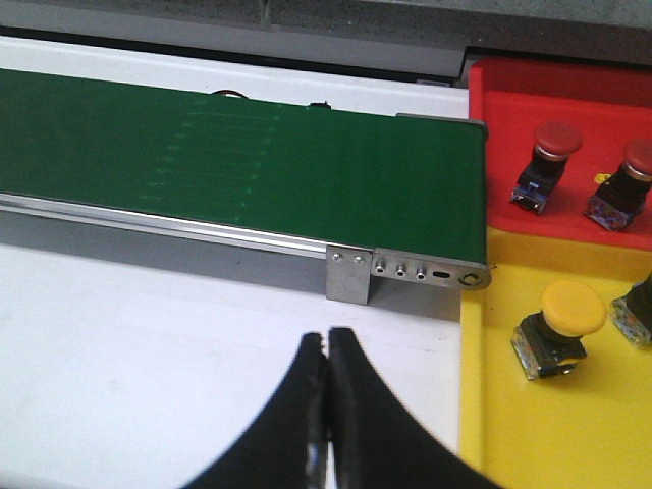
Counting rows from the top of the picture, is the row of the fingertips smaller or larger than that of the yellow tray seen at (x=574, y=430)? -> The row number is smaller for the fingertips.
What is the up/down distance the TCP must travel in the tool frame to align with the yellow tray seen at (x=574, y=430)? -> Move 16.7 cm down.
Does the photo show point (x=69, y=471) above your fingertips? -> No.
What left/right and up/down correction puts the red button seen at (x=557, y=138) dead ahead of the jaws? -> You'd go 18.2 cm right and 0.0 cm up.
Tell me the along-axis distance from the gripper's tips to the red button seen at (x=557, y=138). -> 30.8 cm.
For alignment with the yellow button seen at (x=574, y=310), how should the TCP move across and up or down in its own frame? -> You'd move 14.7 cm right and 7.9 cm down.
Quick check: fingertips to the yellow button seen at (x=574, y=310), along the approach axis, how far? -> About 17.2 cm, forward only.
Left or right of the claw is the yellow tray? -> Right, as far as I can tell.
